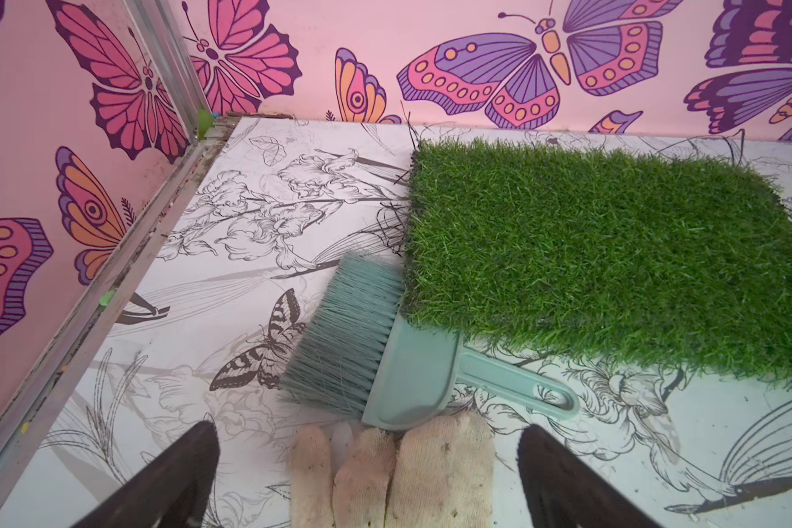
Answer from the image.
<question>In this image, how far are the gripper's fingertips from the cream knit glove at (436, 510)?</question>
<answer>Around 10.4 cm, I'd say.</answer>
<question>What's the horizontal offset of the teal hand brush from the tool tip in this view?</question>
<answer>I'd say 0.5 cm right.</answer>
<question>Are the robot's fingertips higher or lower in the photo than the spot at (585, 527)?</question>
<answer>The robot's fingertips are higher in the photo.</answer>
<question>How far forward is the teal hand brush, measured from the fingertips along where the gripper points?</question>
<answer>Roughly 10.1 cm.</answer>
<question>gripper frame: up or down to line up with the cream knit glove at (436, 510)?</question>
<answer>Move the gripper down.</answer>
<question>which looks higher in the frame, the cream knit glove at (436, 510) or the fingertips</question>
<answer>The fingertips are higher in the frame.</answer>
